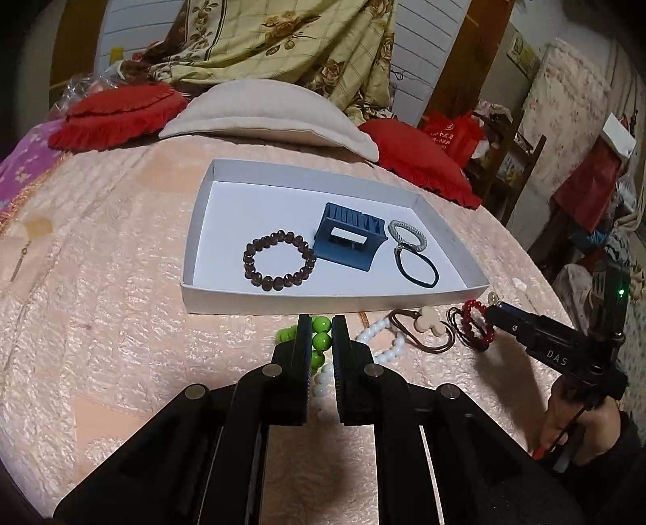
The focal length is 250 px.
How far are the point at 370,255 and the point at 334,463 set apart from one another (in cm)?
19.2

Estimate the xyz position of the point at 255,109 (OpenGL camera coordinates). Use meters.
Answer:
(-0.118, 0.284, -0.381)

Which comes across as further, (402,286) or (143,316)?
(402,286)

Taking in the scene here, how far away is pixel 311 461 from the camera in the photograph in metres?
0.118

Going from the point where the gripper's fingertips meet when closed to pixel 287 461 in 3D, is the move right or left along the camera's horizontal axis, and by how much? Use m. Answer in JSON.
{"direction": "left", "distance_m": 0.019}

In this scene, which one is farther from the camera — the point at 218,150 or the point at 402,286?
the point at 218,150

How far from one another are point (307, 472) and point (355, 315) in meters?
0.136

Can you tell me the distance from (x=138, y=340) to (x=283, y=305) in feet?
0.370

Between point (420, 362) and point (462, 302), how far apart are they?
12.3 cm

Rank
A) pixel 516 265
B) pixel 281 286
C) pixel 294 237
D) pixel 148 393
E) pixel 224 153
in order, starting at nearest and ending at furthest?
pixel 148 393 → pixel 281 286 → pixel 294 237 → pixel 224 153 → pixel 516 265

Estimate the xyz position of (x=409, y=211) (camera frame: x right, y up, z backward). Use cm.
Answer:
(15.5, 9.3, -40.5)

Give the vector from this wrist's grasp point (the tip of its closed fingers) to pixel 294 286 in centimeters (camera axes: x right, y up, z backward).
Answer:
(-2.1, 1.6, -8.4)

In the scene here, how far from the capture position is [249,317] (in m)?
0.181

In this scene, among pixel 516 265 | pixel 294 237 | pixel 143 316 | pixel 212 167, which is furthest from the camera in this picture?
pixel 516 265

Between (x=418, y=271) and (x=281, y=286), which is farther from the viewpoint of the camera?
(x=418, y=271)

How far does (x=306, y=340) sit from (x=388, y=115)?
1.217 metres

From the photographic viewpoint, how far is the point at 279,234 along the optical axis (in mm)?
244

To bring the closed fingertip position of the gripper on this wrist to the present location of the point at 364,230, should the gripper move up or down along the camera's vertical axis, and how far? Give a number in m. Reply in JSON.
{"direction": "up", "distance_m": 0.066}

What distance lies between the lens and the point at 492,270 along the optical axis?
36.4 centimetres

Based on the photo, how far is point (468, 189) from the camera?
1.832ft

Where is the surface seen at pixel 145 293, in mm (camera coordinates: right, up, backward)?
(-138, -23, -162)

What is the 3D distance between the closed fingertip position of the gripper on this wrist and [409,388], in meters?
0.066

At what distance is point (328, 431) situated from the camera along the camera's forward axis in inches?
5.35

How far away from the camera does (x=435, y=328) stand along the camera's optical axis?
22.3 centimetres

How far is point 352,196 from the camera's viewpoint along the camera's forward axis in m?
0.366

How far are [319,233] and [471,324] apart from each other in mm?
207

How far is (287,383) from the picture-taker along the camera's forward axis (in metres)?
0.074
